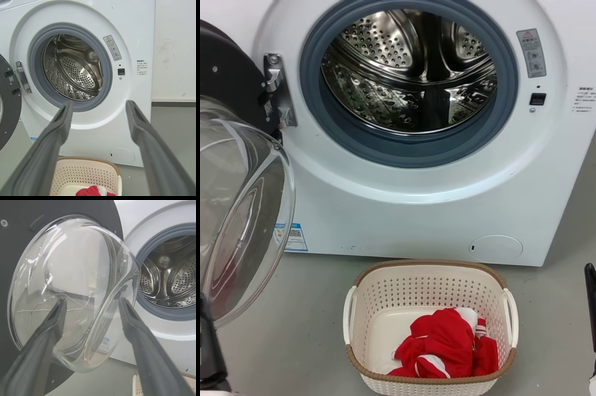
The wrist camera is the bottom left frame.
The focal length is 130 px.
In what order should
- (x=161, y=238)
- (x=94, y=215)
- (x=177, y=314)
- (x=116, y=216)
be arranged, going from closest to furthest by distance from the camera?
1. (x=94, y=215)
2. (x=116, y=216)
3. (x=161, y=238)
4. (x=177, y=314)

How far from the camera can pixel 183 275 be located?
2.625 feet

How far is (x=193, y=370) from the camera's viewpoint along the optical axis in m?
0.579

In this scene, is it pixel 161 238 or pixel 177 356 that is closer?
pixel 161 238

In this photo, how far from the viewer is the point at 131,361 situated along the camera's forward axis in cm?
66.4

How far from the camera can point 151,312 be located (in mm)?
546

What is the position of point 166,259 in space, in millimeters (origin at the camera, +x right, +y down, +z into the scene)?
(408, -227, 790)

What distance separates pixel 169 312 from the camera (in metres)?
0.535

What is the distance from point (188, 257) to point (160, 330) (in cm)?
48.3

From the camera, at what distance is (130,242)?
1.521ft

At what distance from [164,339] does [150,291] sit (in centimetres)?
40.4

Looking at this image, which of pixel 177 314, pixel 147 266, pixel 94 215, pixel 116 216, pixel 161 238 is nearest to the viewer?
pixel 94 215

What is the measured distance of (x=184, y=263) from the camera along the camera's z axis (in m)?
0.772

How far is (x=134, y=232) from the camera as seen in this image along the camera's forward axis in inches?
17.64

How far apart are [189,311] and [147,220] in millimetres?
366

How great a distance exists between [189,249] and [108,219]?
0.664 m

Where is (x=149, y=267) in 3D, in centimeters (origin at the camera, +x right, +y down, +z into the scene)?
(32.1, -18.7, 83.0)

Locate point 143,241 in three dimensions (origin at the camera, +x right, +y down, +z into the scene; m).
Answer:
(0.153, -0.195, 0.452)

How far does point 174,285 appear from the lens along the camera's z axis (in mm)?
836

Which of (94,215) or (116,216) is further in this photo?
(116,216)

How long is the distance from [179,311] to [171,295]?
37.8 cm

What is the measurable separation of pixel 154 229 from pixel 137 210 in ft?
0.272

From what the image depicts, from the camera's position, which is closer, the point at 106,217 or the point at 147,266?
the point at 106,217
